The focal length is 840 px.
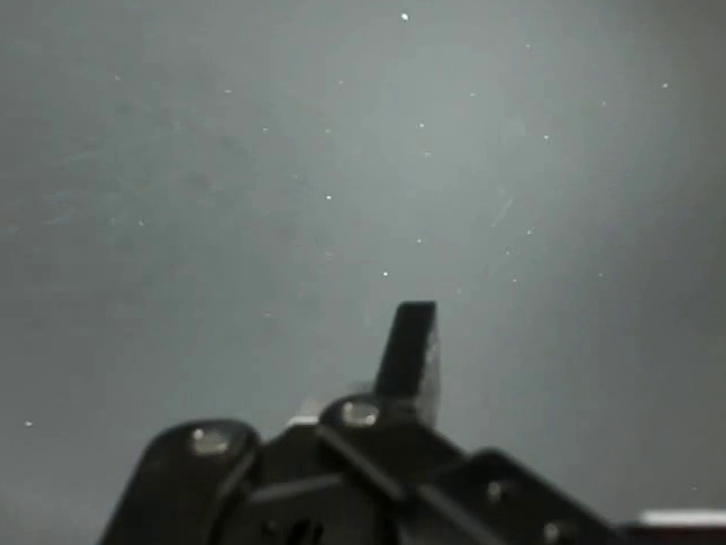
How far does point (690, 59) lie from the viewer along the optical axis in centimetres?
41.4

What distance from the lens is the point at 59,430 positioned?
0.621 meters

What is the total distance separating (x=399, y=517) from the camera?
3.93 inches

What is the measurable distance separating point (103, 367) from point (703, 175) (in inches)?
15.85

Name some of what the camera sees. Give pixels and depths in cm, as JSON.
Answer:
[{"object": "table", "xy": [235, 167], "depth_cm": 50.9}]

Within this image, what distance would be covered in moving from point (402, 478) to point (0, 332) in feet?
1.814

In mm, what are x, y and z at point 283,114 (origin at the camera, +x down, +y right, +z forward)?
(-90, -44, 488)

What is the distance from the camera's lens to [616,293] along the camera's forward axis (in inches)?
18.78

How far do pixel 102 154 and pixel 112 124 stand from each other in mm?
21

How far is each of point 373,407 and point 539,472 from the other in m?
0.451

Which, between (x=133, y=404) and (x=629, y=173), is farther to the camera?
(x=133, y=404)

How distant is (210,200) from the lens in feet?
1.712

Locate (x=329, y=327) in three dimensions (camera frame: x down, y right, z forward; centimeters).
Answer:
(3.4, -1.9, 53.6)

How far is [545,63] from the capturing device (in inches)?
17.16

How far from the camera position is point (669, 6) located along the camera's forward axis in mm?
407

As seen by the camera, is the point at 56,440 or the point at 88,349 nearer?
the point at 88,349

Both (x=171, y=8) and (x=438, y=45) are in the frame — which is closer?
(x=438, y=45)

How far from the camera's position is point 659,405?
1.636 ft
